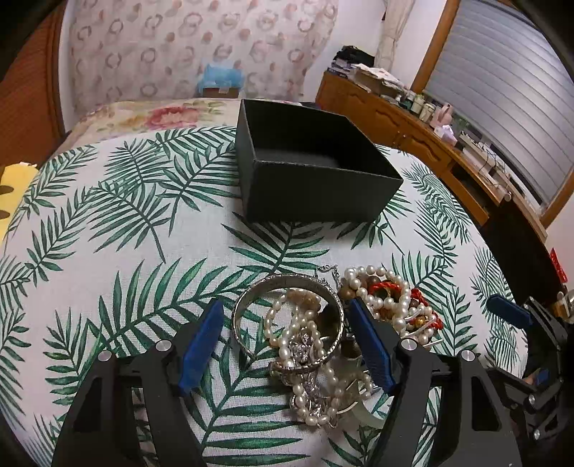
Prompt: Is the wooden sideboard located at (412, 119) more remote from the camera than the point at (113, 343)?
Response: Yes

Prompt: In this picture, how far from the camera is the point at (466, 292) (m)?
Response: 0.189 metres

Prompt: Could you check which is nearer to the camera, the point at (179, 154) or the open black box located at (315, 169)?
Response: The open black box located at (315, 169)

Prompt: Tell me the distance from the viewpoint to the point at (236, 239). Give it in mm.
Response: 157 millimetres

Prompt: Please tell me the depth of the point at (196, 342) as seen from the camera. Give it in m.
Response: 0.077 metres

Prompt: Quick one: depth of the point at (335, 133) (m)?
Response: 0.238 metres

